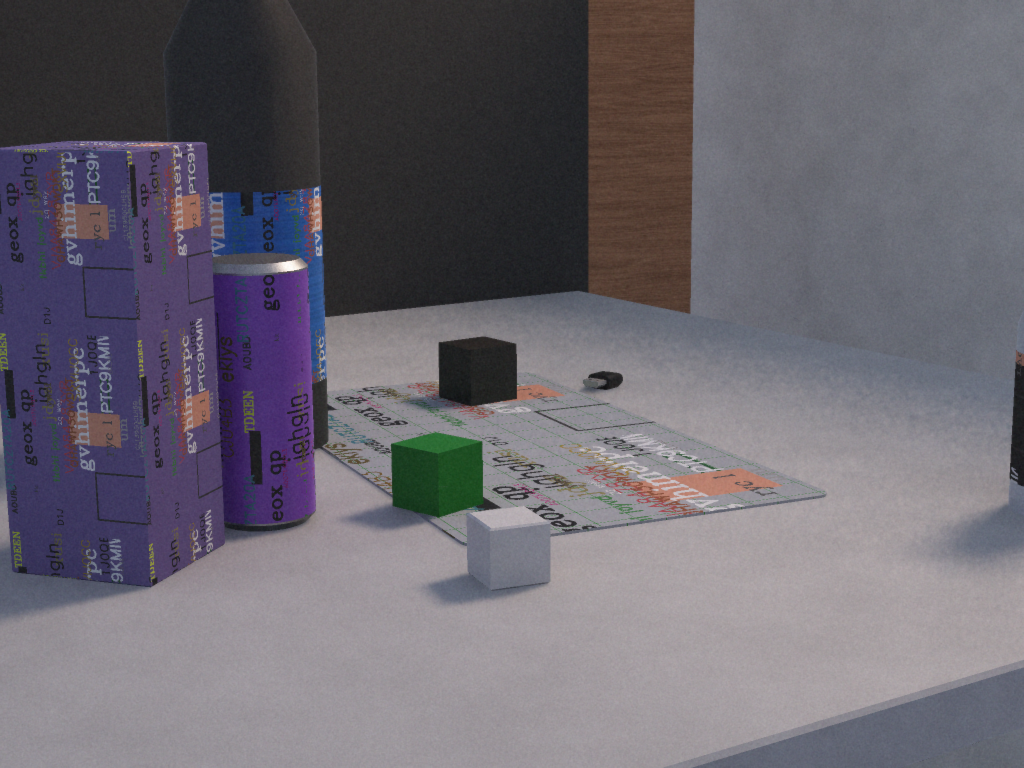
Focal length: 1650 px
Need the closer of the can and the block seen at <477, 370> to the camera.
The can
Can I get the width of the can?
4.6 cm
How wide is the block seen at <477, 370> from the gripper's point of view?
5.2 cm
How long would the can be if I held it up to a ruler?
13.7 cm
